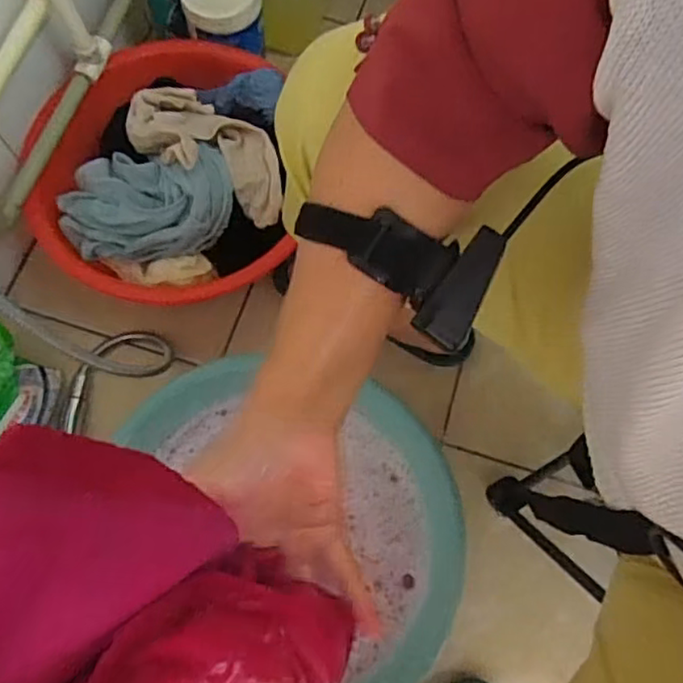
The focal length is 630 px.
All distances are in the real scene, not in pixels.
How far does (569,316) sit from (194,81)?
0.62m

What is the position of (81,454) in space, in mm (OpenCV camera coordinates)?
(-113, 49, 277)

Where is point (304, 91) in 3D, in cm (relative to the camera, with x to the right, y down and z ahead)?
(-2.4, -16.7, 41.9)

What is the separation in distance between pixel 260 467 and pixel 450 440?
50.4cm

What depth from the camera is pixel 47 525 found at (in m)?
0.24

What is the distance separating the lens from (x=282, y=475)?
14.21 inches

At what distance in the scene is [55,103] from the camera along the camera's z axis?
0.77m

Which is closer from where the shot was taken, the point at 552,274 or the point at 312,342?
the point at 312,342

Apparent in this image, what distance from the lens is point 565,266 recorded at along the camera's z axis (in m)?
0.48

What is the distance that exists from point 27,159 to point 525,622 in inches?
32.05

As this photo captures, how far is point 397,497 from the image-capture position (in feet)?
2.32

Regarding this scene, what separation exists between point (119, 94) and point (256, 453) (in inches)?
26.05

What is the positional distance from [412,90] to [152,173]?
51.4 centimetres

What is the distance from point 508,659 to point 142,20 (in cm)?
98.1

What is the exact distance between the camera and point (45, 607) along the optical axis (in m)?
0.22

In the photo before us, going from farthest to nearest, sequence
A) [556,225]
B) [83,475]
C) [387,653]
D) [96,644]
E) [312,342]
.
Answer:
[387,653]
[556,225]
[312,342]
[83,475]
[96,644]

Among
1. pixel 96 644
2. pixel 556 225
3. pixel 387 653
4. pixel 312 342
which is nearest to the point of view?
pixel 96 644

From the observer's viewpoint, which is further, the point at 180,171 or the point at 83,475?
the point at 180,171

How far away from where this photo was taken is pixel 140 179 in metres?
0.73

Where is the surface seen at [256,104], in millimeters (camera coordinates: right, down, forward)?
(-108, -300, 797)

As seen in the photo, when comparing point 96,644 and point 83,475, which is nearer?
point 96,644

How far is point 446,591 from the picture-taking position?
0.70 metres

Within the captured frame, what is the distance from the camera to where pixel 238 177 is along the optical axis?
0.78 metres
